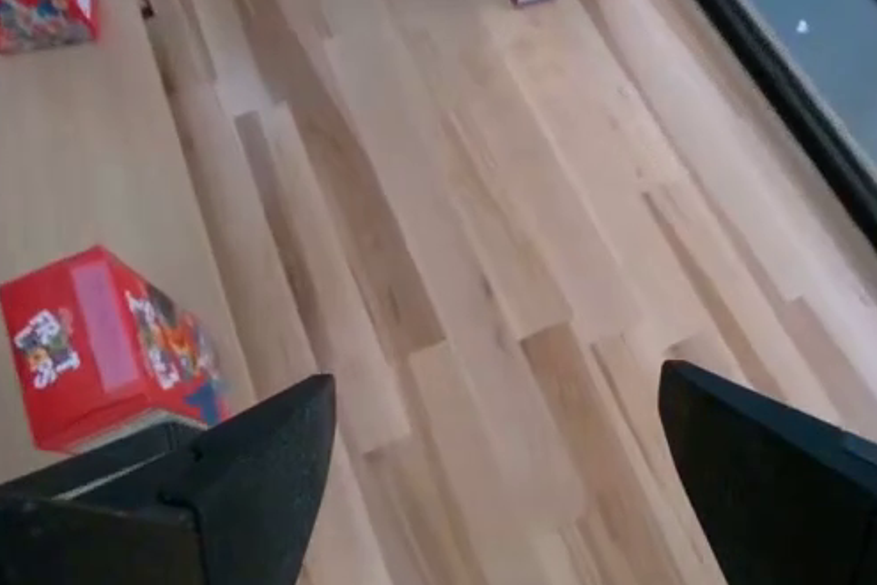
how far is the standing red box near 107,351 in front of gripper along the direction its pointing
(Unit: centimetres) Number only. 9.9
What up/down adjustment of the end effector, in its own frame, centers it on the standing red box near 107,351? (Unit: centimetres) down 4.3
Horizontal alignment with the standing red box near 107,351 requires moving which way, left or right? left
